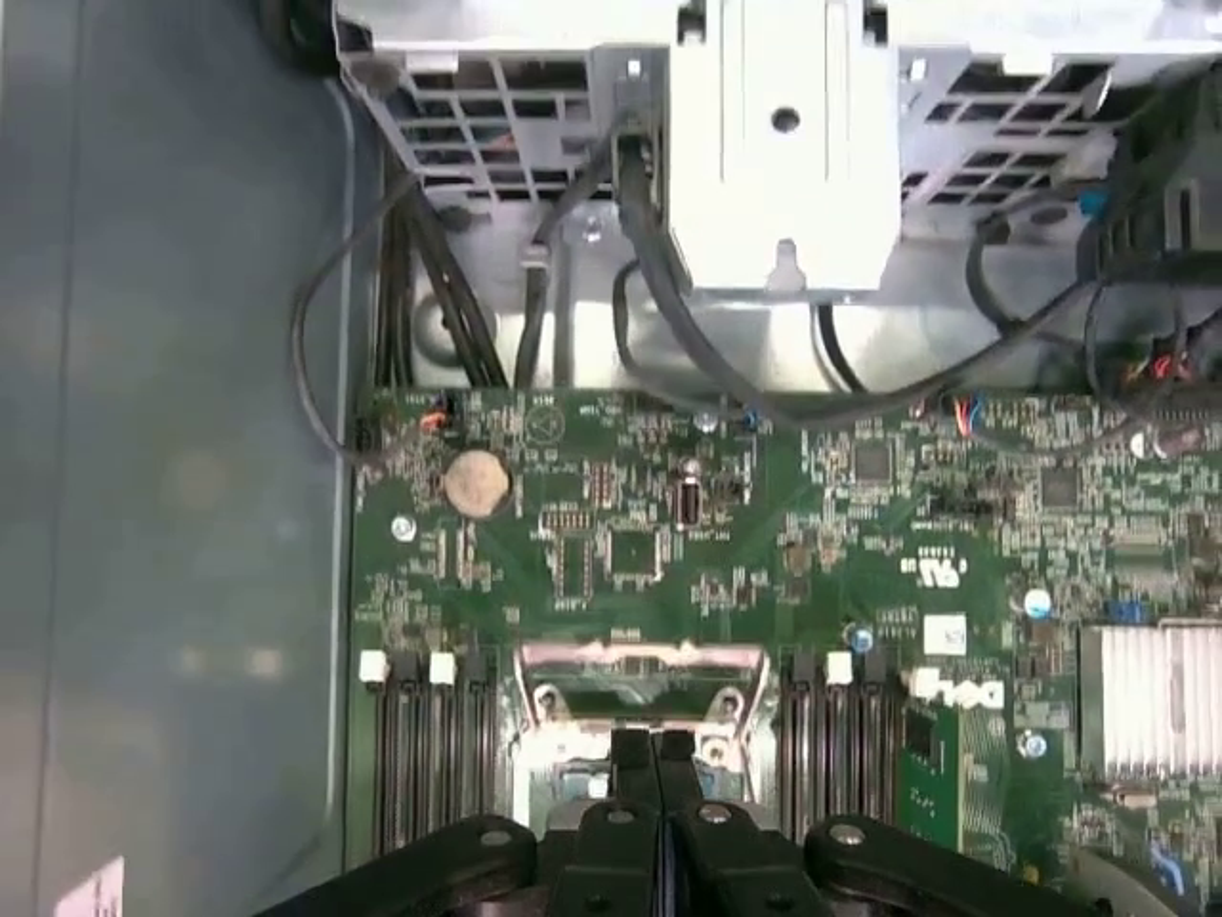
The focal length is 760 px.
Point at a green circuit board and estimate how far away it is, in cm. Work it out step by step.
Position in the image: (625, 526)
Edge pixels: (352, 616), (1080, 644)
Size in pixels = √((1080 − 352)² + (644 − 616)²) = 729 px
Real size ≈ 22.6 cm
Depth = focal length × real size / size in pixels = 760 × 22.6 / 729 = 23.6 cm
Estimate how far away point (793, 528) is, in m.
0.235
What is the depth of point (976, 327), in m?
0.250
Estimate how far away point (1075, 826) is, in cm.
22.8
